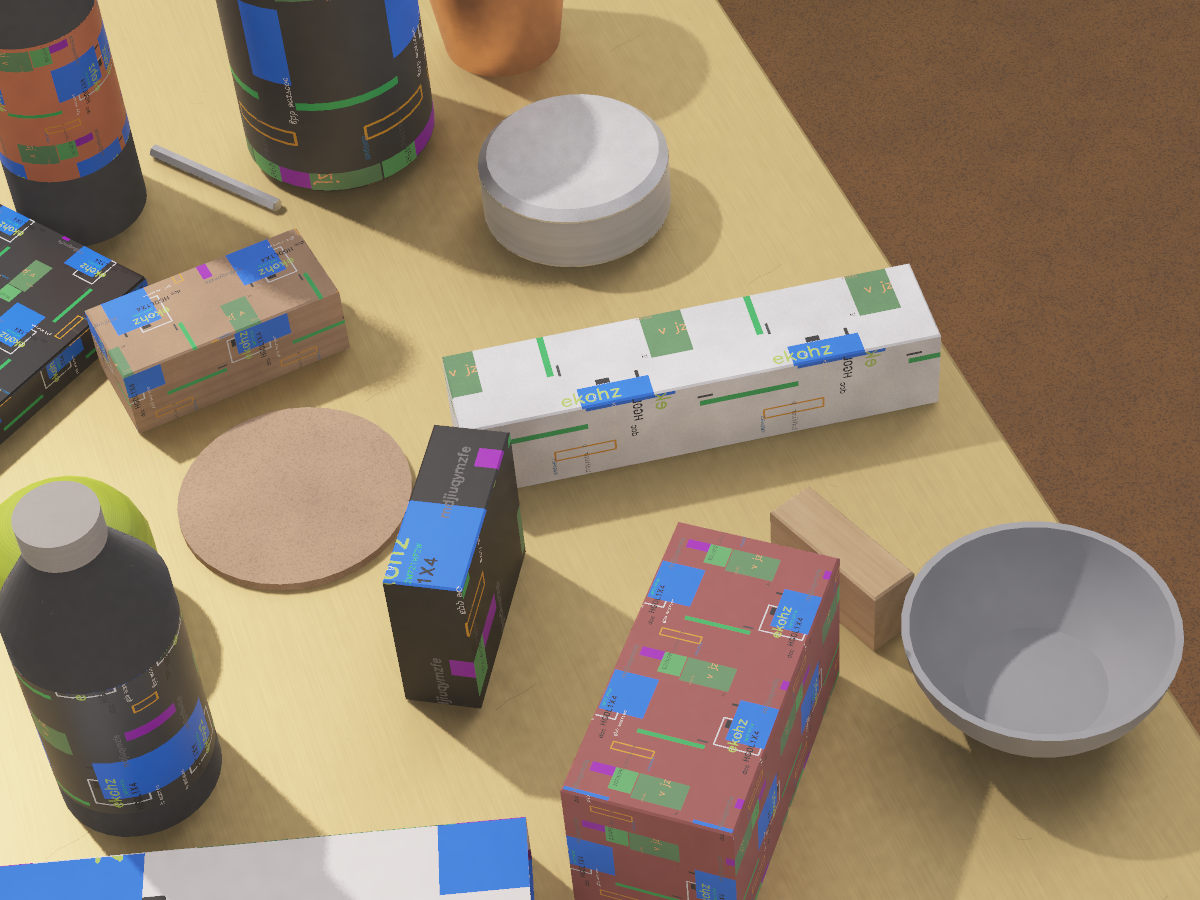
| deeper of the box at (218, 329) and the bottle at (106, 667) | the box |
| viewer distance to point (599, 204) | 1131 millimetres |
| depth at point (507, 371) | 1059 millimetres |
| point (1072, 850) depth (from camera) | 935 millimetres |
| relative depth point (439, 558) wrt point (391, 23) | -191 millimetres |
